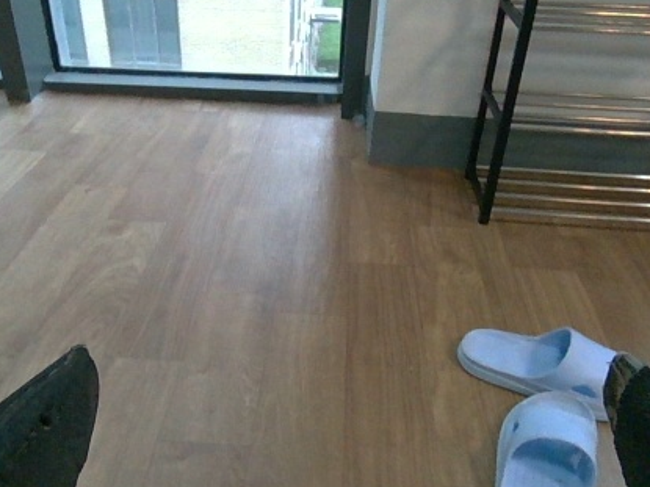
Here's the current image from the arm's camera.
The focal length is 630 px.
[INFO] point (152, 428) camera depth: 70.4 centimeters
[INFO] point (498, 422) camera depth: 74.3 centimeters
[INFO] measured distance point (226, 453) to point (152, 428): 9.3 centimeters
